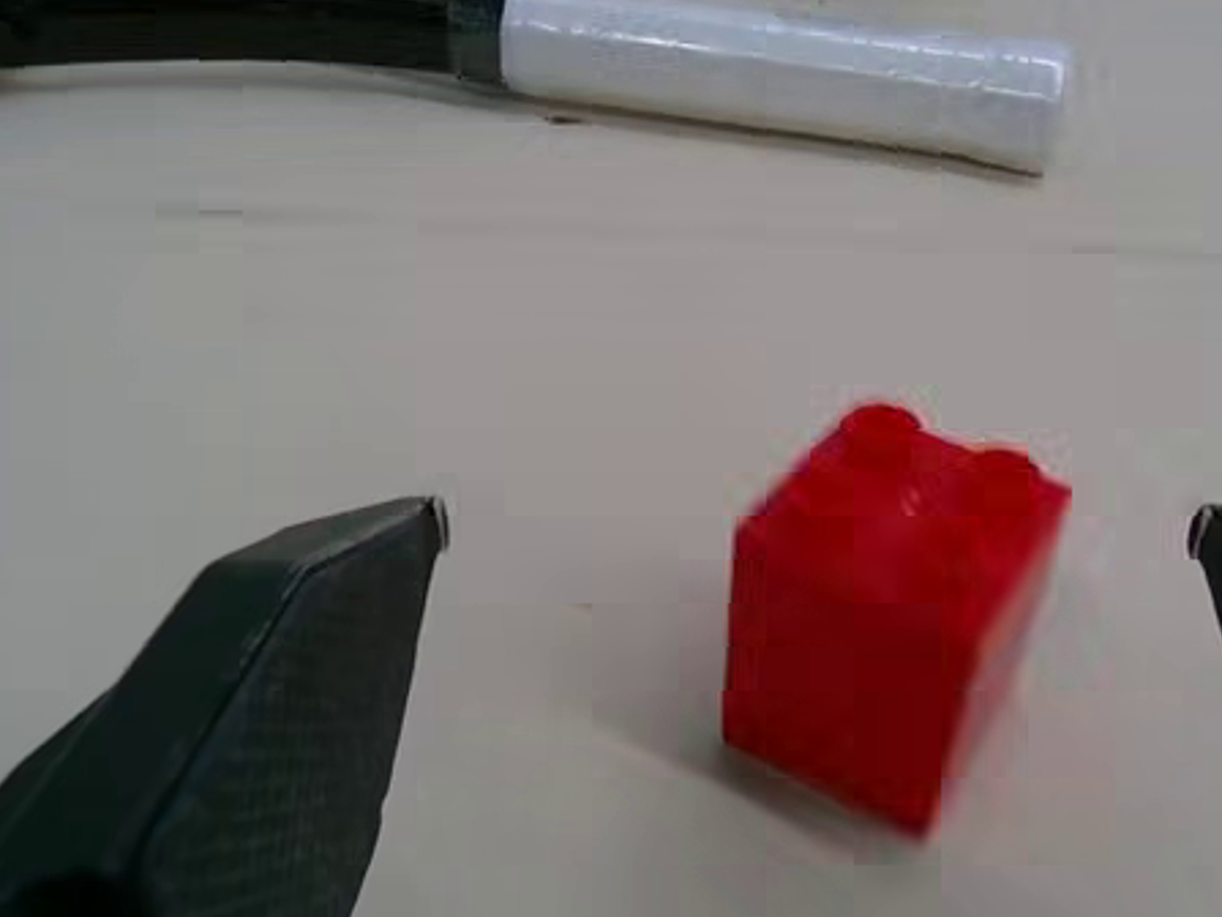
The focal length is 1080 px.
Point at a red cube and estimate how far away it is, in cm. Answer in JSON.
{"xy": [887, 615], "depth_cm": 11.7}
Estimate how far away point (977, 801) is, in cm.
13.4
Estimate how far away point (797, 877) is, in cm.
12.7
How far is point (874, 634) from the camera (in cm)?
12.0
